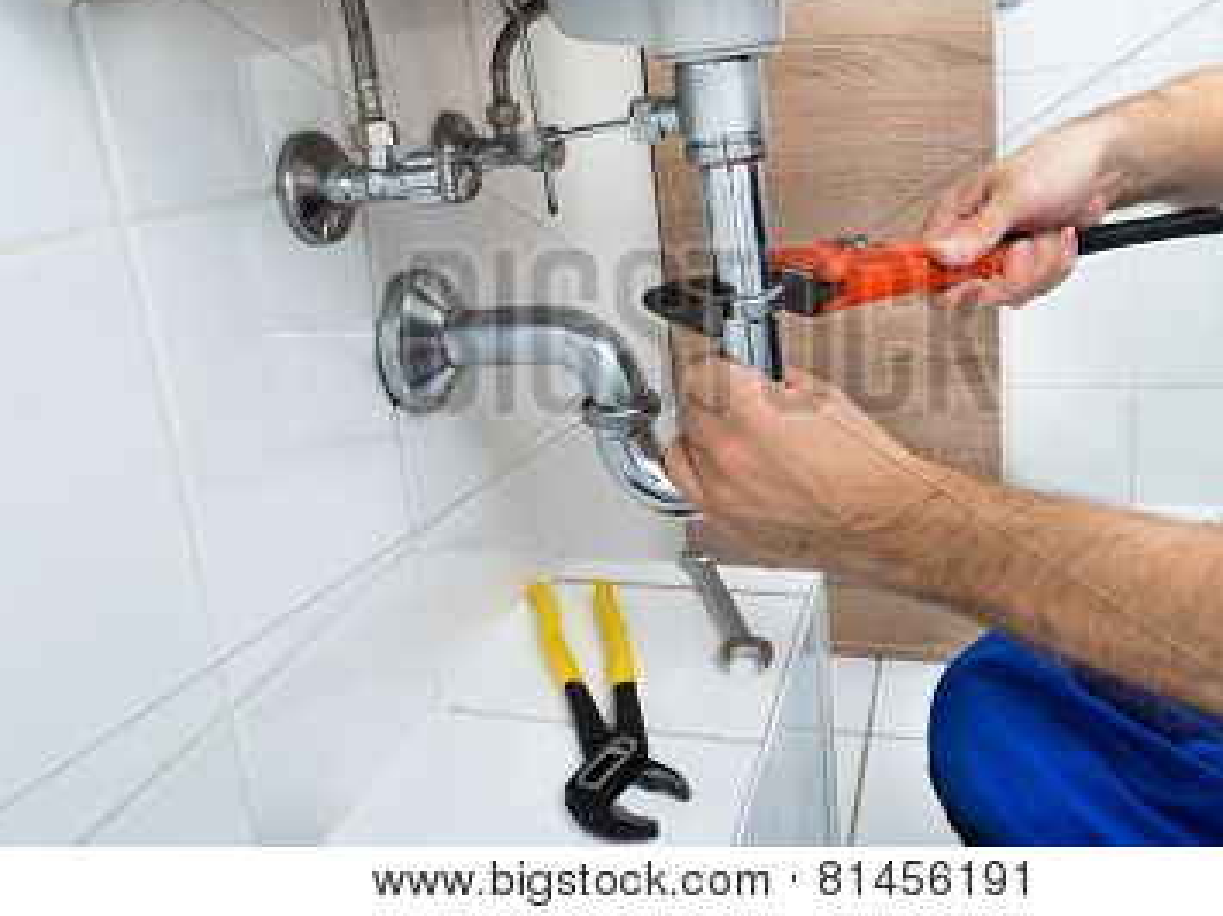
camera depth of the wall pipe fitting @ <528, 339> ... 771 mm.
camera range to the point at <883, 738> ... 1223 mm.
viewer distance to the yellow handled pliers @ <597, 735> ... 729 mm.
depth diff the silver spanner wrench @ <725, 611> - the chrome drain pipe @ <735, 201> ... 189 mm.
range to the point at <1186, 759> ... 701 mm.
